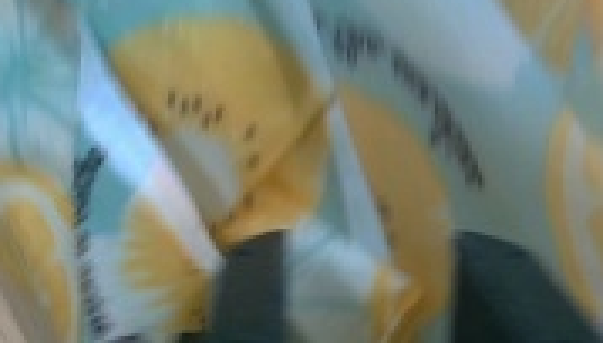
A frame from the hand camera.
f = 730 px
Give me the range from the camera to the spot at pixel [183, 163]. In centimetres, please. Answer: 11.9 centimetres, roughly.
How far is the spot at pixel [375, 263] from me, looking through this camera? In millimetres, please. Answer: Roughly 107 millimetres.
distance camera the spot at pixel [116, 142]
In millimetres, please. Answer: Somewhere near 112 millimetres.
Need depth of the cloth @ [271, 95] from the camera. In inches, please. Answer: Around 4.9 inches.
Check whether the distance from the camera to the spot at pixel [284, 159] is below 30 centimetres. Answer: Yes.
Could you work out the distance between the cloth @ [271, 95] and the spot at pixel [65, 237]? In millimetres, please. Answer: Estimated: 40 millimetres.
